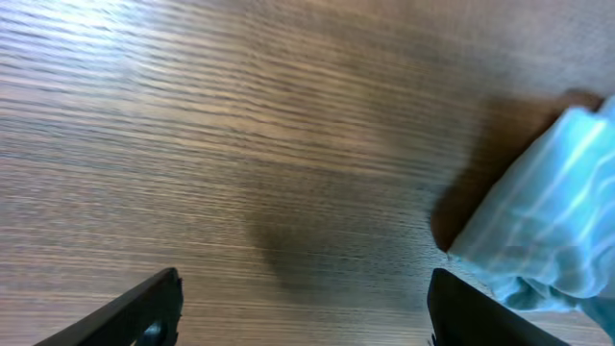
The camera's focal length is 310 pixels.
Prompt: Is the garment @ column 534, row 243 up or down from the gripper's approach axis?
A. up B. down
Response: B.

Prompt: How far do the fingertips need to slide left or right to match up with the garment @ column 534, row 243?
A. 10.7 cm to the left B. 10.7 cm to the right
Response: B.

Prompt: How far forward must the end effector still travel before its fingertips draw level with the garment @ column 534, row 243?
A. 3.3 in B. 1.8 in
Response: B.

